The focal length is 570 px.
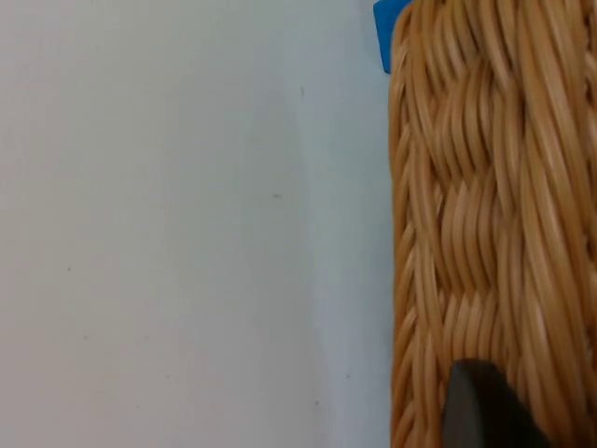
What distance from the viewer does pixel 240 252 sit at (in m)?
0.315

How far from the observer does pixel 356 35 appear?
41.9cm

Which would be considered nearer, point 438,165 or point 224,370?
point 438,165

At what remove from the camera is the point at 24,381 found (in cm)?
23.7

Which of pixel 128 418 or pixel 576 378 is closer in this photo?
pixel 576 378

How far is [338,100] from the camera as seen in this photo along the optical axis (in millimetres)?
392

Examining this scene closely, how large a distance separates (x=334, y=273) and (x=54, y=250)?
16.6 centimetres

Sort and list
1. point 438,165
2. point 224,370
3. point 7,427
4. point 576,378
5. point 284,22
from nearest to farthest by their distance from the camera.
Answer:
point 576,378
point 438,165
point 7,427
point 224,370
point 284,22

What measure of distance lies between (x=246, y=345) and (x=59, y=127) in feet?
0.467

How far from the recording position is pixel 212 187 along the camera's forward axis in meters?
0.312

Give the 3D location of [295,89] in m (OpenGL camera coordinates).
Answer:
(-0.004, 0.093, -0.368)

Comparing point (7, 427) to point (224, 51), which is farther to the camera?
point (224, 51)

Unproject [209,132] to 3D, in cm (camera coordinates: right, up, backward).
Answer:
(-5.1, 5.7, -31.9)

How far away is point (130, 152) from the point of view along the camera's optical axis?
0.286m

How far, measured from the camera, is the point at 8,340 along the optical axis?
23.6 centimetres

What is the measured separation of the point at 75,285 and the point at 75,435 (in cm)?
6.4

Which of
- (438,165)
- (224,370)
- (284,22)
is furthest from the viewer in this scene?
(284,22)

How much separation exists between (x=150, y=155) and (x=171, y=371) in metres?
0.109

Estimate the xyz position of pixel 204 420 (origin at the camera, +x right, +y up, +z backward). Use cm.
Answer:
(-4.8, -9.1, -28.3)

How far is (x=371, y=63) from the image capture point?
42.3cm

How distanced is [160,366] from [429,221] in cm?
18.3

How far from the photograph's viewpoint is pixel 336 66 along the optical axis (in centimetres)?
39.8

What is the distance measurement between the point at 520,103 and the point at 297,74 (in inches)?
10.74
